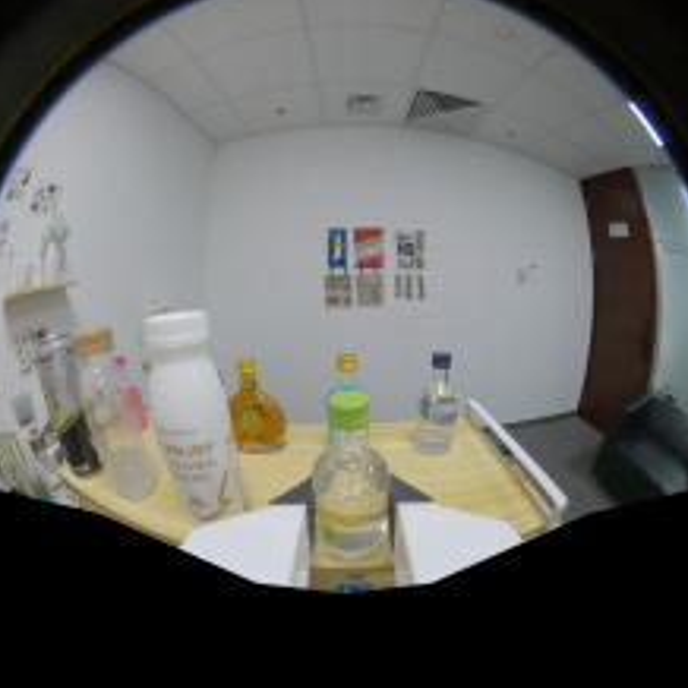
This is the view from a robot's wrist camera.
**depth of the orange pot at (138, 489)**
orange pot not found

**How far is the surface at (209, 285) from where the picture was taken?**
1.896 meters

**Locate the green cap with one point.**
(348, 408)

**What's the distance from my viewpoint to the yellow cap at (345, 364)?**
0.236 meters

